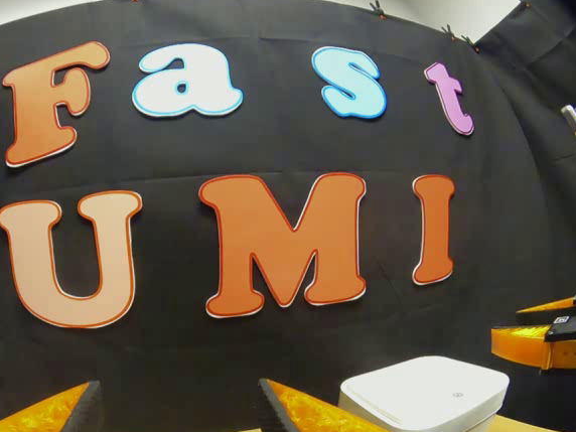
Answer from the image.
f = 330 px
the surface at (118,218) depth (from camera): 55cm
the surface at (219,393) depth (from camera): 59cm
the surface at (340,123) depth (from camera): 73cm
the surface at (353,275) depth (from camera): 69cm
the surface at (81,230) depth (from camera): 52cm
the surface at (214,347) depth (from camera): 59cm
